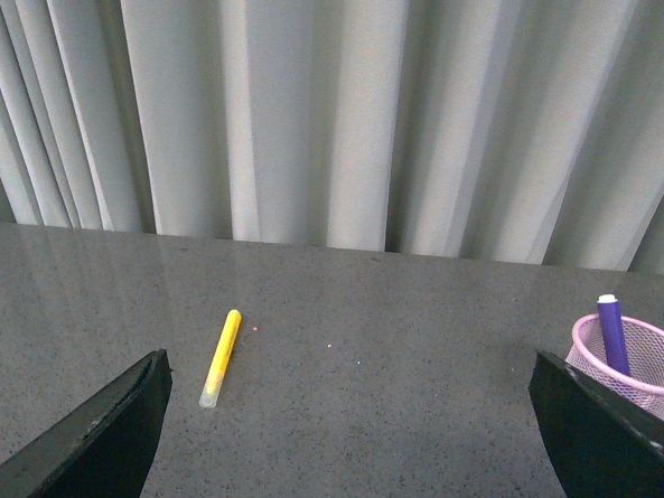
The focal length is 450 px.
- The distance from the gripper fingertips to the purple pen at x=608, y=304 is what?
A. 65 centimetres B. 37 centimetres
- B. 37 centimetres
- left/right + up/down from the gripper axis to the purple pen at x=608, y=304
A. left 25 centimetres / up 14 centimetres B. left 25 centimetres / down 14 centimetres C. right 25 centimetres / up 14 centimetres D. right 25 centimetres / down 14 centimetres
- D. right 25 centimetres / down 14 centimetres
